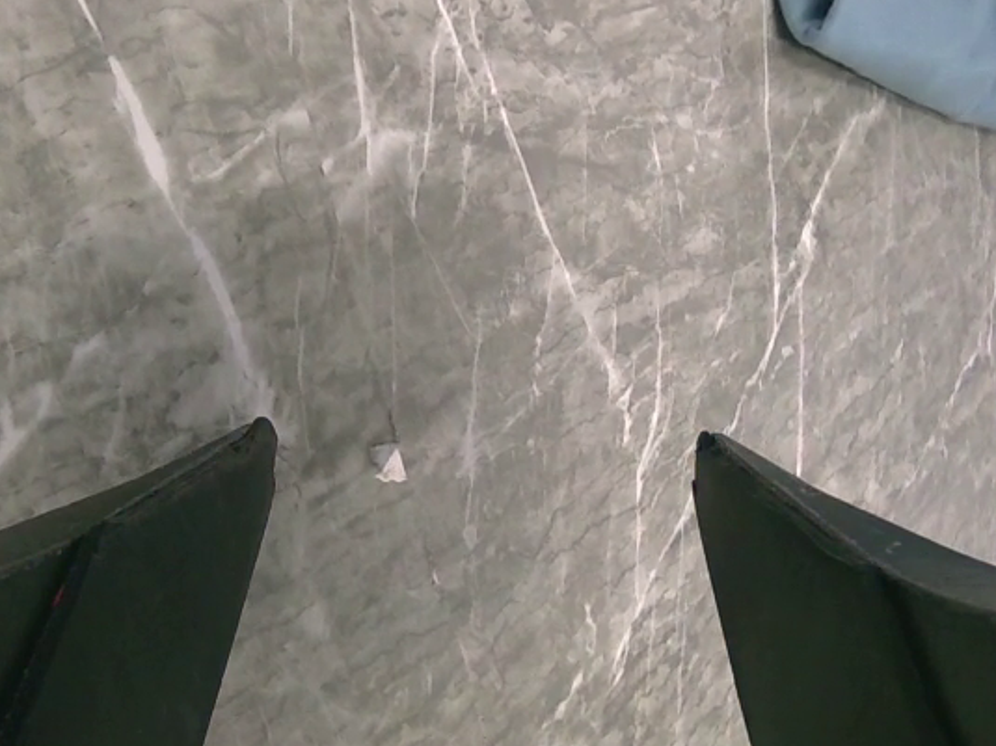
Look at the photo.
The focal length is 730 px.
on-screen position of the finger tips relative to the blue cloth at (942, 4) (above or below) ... below
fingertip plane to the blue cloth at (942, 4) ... 30 centimetres
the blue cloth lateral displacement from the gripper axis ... 22 centimetres right
